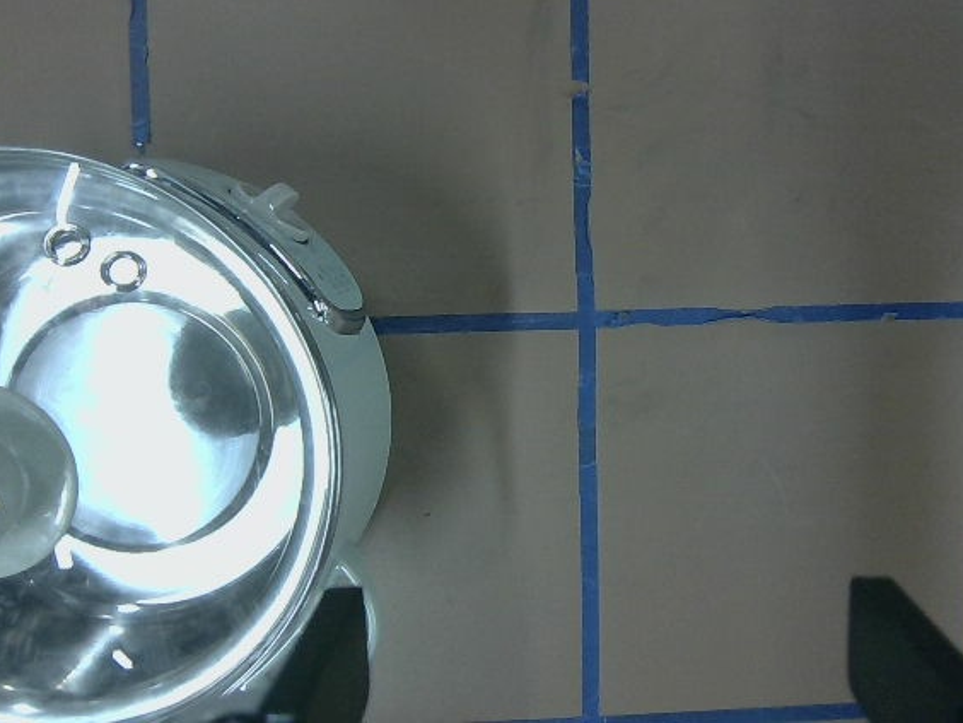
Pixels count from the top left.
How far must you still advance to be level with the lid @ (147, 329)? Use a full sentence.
Along the gripper's pointing direction, the lid @ (147, 329) lies ahead of the fingertips by 24.3 cm.
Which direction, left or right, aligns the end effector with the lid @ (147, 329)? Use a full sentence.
Relative to the gripper, the lid @ (147, 329) is on the left.
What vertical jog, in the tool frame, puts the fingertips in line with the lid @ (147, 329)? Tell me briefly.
Move the gripper 2.8 cm up.
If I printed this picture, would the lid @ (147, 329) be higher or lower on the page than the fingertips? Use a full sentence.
In the picture, the lid @ (147, 329) appears higher than the fingertips.
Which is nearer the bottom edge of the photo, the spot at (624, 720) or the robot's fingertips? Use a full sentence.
The spot at (624, 720) is closer to the bottom edge than the robot's fingertips.
